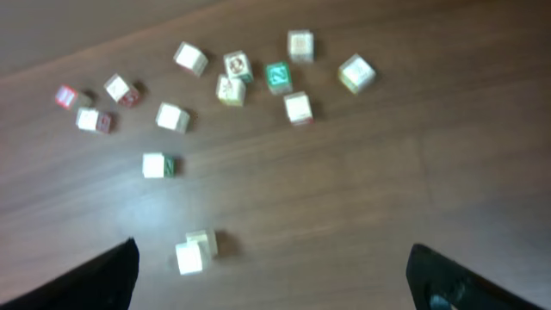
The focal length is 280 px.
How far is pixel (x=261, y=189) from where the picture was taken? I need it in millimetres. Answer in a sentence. The camera is 392 millimeters from pixel (x=261, y=189).
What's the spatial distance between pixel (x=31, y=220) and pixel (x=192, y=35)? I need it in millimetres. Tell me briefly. Approximately 394 millimeters.
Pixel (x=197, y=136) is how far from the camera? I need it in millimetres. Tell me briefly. Somewhere near 419 millimeters.
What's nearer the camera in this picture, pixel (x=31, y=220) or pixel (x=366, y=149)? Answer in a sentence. It's pixel (x=366, y=149).
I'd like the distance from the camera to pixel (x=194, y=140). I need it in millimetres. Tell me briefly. Around 419 millimeters.
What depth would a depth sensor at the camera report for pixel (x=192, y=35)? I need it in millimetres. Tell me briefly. Estimated at 448 millimeters.
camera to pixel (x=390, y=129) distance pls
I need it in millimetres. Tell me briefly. About 377 millimeters.
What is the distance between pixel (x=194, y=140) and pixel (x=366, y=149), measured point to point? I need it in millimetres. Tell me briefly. Estimated: 248 millimeters.
